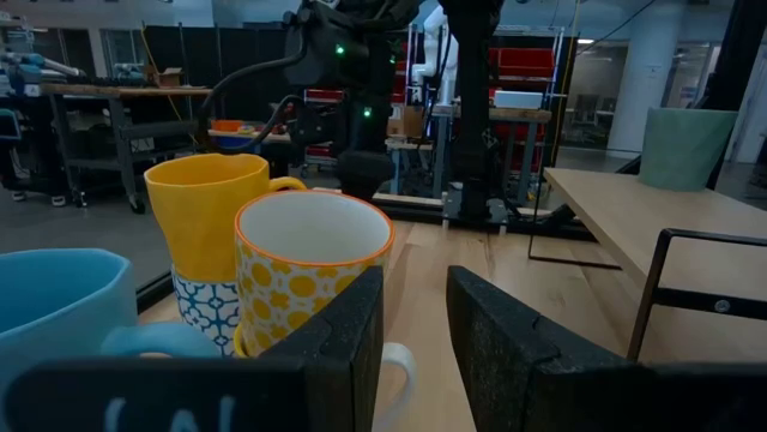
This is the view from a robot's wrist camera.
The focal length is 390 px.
(1) With fake shallow focus locked on the nearest part of the scene, which of the handle at (x=398, y=355) or the blue mug at (x=67, y=288) would look crisper?
Solution: the blue mug
(2) Which side of the handle at (x=398, y=355) is the blue mug at (x=67, y=288) not on, right or left?
Solution: right
(3) Is the gripper's left side, from the camera's view, the side facing the blue mug at (x=67, y=288)?
Solution: yes
